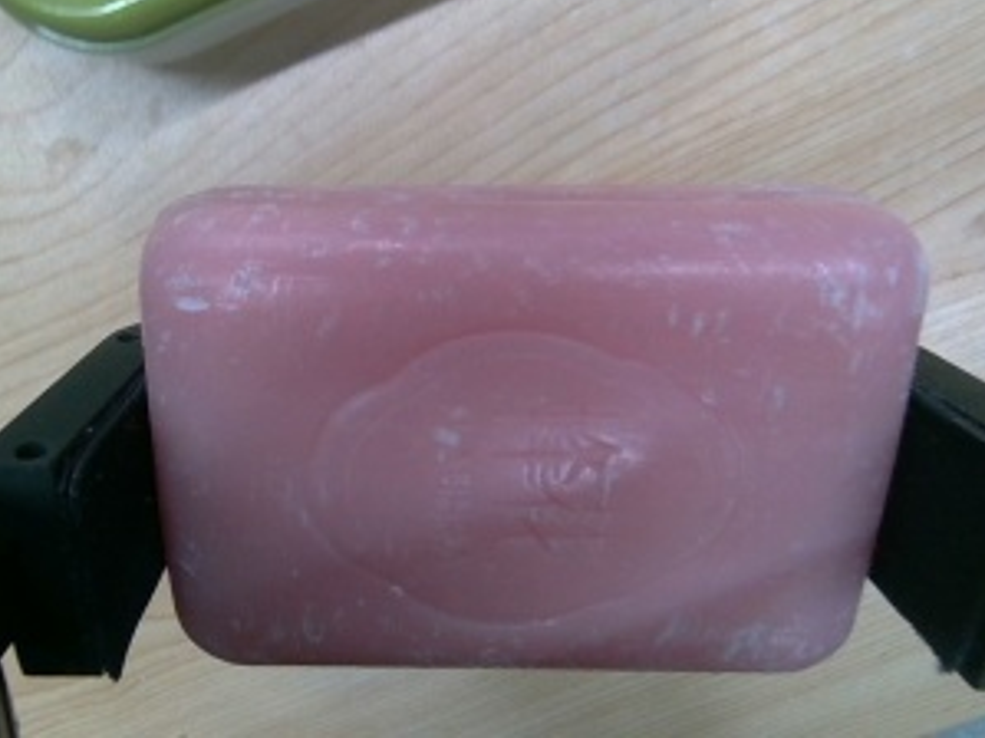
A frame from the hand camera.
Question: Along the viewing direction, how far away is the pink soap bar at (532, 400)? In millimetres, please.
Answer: 64

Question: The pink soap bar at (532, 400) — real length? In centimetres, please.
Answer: 7.1

